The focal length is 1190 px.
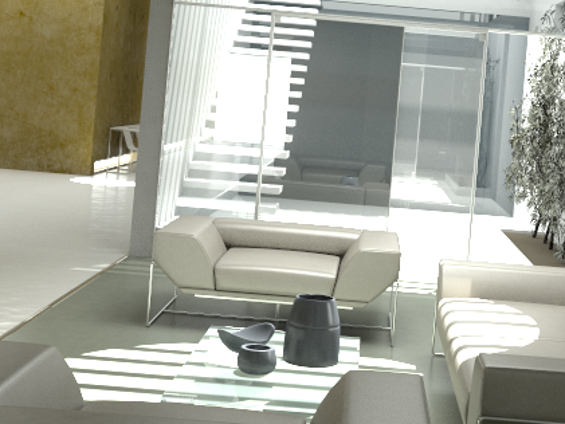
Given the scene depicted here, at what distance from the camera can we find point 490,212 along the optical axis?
52.1 feet

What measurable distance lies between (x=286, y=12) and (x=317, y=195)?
1.52 m

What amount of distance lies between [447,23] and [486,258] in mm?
2791

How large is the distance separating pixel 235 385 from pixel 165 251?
6.92ft

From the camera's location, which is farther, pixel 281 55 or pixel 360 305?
pixel 281 55

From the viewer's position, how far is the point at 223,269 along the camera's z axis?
7.20 meters

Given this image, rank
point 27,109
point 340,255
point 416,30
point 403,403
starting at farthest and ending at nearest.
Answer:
point 27,109 > point 416,30 > point 340,255 > point 403,403

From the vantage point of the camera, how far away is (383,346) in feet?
23.5

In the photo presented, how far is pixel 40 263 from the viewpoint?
932 centimetres

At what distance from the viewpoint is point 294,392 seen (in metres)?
5.17

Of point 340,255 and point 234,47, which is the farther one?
point 234,47

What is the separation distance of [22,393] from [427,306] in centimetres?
531

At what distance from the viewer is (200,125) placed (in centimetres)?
990

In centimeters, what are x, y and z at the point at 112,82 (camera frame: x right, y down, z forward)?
(-255, -195, 1806)

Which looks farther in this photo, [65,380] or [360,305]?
[360,305]

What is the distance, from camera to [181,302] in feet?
26.7

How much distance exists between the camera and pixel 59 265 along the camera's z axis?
367 inches

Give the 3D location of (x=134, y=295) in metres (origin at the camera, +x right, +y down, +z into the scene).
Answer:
(-0.99, 0.56, 8.26)

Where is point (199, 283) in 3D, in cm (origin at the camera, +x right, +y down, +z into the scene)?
(-49, 42, 721)

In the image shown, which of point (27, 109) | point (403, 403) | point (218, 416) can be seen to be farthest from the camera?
point (27, 109)

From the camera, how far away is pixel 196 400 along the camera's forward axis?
4.95 metres

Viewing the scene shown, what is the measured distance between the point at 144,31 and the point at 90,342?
13870 millimetres

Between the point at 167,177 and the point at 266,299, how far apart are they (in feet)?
9.84
